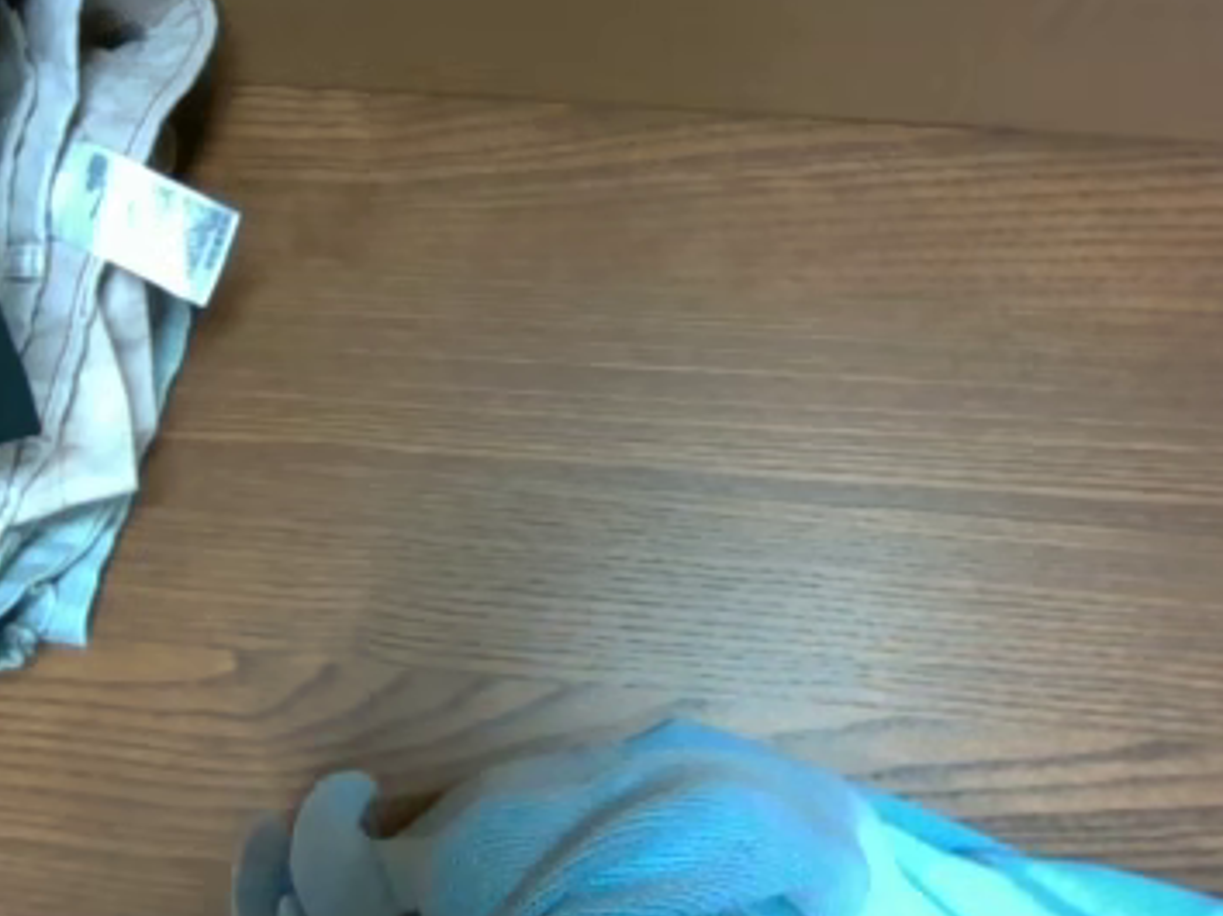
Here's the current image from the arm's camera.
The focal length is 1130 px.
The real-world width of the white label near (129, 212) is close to 35 mm.
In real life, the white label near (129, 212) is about 66 mm long.
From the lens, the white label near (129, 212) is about 406 mm away.
